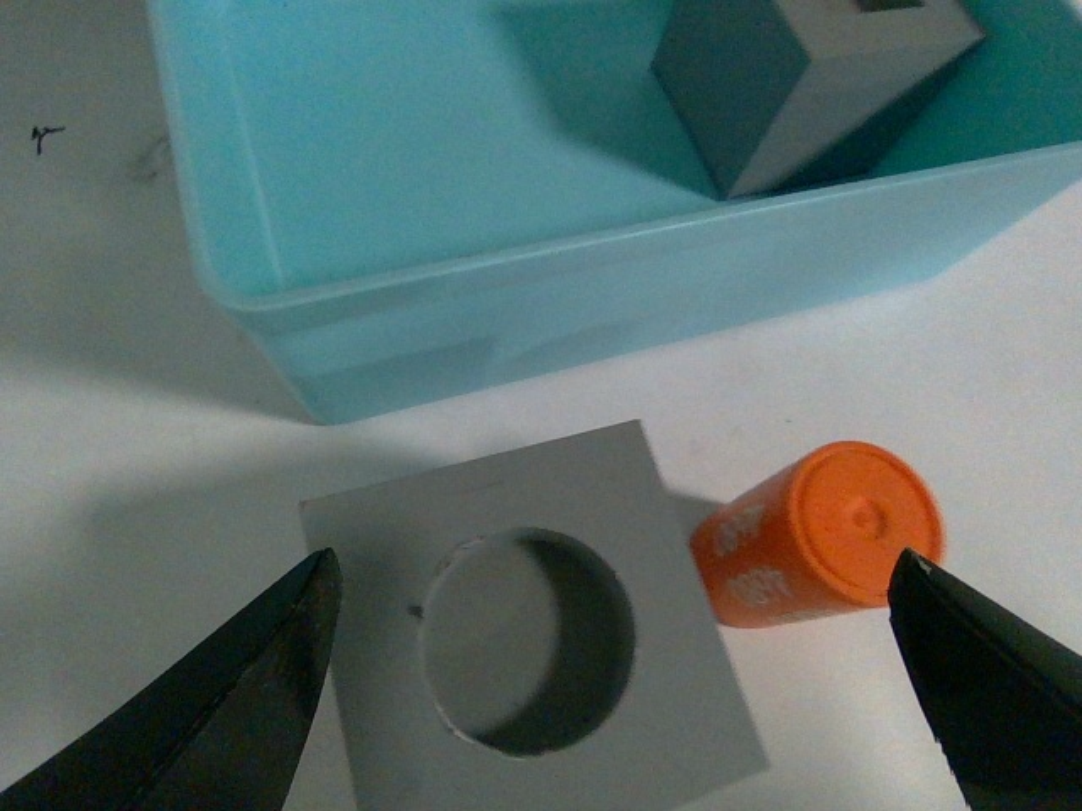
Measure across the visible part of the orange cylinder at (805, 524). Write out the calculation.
True span ≈ 4.1 cm
Endpoints: (775, 474), (856, 609)
Apparent span = √((856 − 775)² + (609 − 474)²) = 157 px
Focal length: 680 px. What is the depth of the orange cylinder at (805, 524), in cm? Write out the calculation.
Distance from the camera = focal length × true span ÷ apparent span = 680 × 4.1 ÷ 157 = 17.8 cm
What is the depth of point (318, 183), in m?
0.289
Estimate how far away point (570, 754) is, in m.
0.148
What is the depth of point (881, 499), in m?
0.186
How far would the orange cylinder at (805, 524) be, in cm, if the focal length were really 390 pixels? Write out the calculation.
Distance from the camera = focal length × true span ÷ apparent span = 390 × 4.1 ÷ 157 = 10.2 cm
